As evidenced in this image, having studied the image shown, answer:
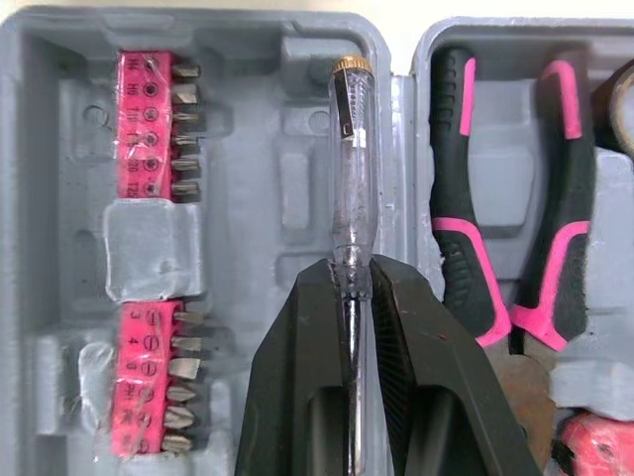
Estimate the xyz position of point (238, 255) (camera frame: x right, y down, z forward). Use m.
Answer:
(-0.025, 0.005, 0.126)

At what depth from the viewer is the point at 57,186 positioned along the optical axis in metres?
0.127

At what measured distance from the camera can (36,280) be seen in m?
0.119

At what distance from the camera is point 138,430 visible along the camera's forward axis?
4.57 inches

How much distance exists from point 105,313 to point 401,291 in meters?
0.104

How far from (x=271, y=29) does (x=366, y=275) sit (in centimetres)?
8.1

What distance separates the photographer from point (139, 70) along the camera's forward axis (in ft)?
0.394

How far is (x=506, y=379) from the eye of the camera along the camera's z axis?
123 mm

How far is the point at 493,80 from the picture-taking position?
135 millimetres

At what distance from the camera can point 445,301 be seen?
0.125 metres

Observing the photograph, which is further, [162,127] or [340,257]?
[162,127]

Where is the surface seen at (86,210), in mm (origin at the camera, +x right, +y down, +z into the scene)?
(-77, -10, 128)

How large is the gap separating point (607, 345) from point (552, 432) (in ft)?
0.117

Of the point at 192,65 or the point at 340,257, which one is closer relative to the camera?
the point at 340,257

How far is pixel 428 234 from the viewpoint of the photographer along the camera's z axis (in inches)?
4.87

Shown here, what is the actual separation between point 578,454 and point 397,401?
0.105 meters

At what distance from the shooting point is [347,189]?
103 millimetres

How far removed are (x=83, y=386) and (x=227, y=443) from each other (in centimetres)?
4.7

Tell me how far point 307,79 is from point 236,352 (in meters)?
0.091

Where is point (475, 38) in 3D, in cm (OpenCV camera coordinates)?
(5.3, -6.7, 12.6)
